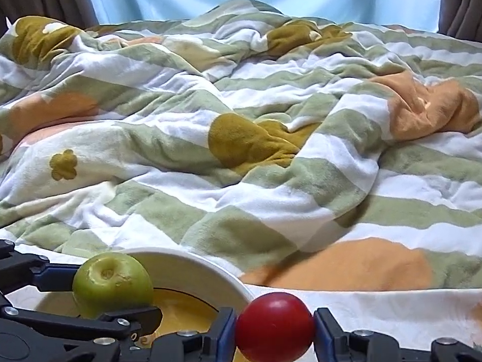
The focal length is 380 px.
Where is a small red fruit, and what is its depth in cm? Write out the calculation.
Position in the image: (274, 328)
Edges: (241, 351), (307, 309)
Size in the image = √((307 - 241)² + (351 - 309)²) = 78 px
Actual size ≈ 2.9 cm
Depth = focal length · actual size / size in the image = 380 · 2.9 / 78 = 14.1 cm
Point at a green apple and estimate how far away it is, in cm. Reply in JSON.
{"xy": [110, 282], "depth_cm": 20.0}
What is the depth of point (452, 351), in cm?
8.4
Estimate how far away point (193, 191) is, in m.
0.601
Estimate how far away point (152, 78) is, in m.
0.762
